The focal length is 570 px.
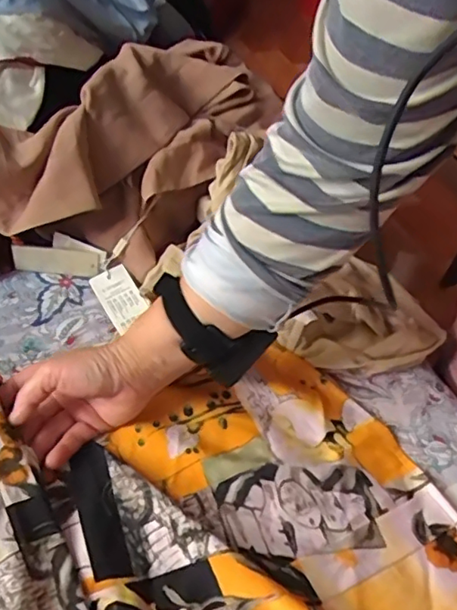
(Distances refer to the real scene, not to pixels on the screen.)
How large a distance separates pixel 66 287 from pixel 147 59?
0.262 metres

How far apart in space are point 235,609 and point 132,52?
54.5 centimetres

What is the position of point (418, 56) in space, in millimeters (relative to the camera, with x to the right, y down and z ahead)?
(89, -117, 278)

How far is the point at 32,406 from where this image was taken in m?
0.454

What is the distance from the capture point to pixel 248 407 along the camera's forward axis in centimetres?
52.0

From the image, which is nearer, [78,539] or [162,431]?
[78,539]

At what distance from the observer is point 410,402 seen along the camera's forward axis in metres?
0.546

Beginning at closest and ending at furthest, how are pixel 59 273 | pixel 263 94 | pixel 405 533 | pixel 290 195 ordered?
pixel 290 195 < pixel 405 533 < pixel 59 273 < pixel 263 94

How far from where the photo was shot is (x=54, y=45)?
58.7 centimetres

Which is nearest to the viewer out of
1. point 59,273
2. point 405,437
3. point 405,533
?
point 405,533

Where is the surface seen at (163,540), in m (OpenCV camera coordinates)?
(-0.050, 0.178, 0.429)

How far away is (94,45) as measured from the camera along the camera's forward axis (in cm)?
63.4

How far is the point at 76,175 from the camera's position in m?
0.519

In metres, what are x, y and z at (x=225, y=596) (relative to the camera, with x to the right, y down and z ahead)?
(-0.003, 0.208, 0.408)

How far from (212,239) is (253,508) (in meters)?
0.217

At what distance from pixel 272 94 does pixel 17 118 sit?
0.954 ft

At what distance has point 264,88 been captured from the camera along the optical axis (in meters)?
0.667

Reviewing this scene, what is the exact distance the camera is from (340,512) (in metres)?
0.465

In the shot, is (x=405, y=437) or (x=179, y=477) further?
(x=405, y=437)

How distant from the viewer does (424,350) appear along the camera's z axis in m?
0.553

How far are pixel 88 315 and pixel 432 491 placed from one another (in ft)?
1.135

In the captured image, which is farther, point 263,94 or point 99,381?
point 263,94

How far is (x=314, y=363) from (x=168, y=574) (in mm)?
232
